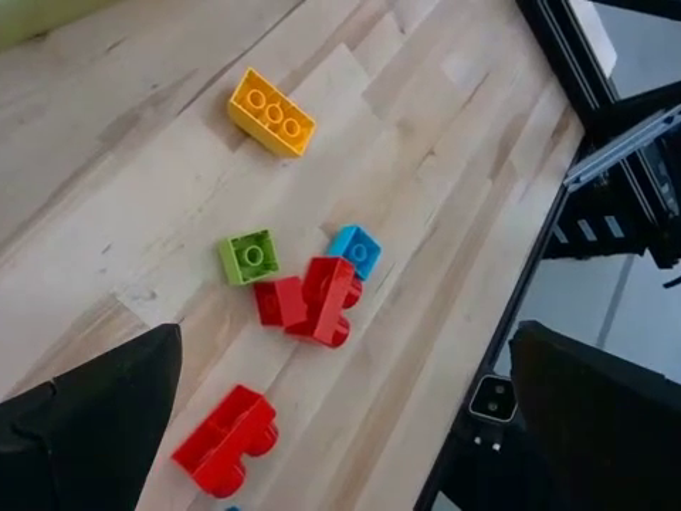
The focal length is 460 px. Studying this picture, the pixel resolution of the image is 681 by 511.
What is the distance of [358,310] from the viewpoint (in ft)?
1.256

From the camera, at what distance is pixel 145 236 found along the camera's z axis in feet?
0.922

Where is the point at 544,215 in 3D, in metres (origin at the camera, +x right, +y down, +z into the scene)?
(0.242, -0.048, 0.571)

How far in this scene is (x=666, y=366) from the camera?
270.2 cm

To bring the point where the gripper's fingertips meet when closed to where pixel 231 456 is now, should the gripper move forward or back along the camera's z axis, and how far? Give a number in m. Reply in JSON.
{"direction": "forward", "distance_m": 0.162}

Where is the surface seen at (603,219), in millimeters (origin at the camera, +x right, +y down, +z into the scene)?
(399, -55, 734)

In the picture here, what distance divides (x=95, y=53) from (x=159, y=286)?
14.9cm

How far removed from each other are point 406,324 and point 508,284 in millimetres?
161

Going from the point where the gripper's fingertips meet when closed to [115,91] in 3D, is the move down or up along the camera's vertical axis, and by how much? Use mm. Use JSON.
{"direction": "up", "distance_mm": 123}

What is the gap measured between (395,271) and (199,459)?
0.224 meters

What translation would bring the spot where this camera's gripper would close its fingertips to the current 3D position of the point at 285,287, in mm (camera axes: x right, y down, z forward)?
(-38, 1, 197)

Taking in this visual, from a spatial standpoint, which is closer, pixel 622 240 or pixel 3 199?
pixel 3 199

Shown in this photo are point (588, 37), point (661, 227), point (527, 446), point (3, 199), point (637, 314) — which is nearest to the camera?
point (3, 199)

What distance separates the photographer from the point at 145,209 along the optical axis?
28.2cm

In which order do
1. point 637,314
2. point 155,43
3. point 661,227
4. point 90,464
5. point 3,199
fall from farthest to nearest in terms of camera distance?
point 637,314 → point 661,227 → point 155,43 → point 3,199 → point 90,464

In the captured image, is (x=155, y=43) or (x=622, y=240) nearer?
(x=155, y=43)

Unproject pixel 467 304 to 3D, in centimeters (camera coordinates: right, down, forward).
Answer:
(12.5, 4.9, 47.0)

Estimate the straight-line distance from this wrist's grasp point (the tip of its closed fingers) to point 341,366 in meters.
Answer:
0.266

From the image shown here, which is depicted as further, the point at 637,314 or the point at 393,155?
the point at 637,314

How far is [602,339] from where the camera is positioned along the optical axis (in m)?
2.297

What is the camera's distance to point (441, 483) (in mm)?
424

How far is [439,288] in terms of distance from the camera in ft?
1.464

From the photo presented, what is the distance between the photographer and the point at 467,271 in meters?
0.474

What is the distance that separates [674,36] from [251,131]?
11.917 feet

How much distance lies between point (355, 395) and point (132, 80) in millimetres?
282

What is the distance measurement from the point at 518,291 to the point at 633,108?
29.6 cm

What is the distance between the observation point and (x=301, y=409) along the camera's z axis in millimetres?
341
